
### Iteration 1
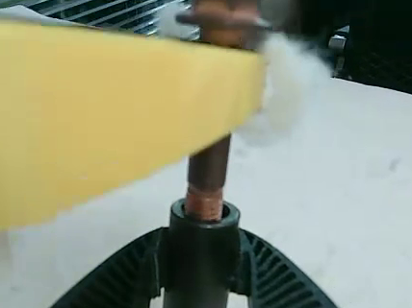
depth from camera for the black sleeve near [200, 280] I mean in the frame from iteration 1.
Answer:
12.1 cm

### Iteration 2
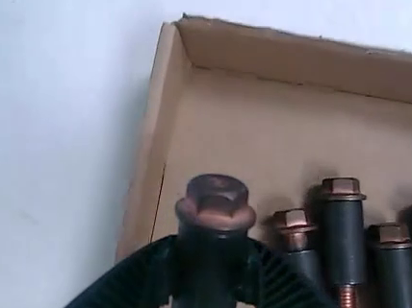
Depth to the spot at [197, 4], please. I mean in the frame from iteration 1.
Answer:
9.8 cm
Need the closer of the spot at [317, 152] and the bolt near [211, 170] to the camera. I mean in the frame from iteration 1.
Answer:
the bolt near [211, 170]
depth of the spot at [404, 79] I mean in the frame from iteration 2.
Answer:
18.8 cm
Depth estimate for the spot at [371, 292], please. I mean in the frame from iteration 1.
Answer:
23.1 cm
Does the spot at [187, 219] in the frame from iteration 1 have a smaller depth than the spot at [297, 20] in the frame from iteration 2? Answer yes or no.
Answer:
yes
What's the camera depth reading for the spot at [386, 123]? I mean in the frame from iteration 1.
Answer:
38.4 cm
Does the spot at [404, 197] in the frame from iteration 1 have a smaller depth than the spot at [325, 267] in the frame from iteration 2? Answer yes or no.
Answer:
no
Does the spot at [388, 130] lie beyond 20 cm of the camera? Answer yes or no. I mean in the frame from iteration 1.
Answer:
yes
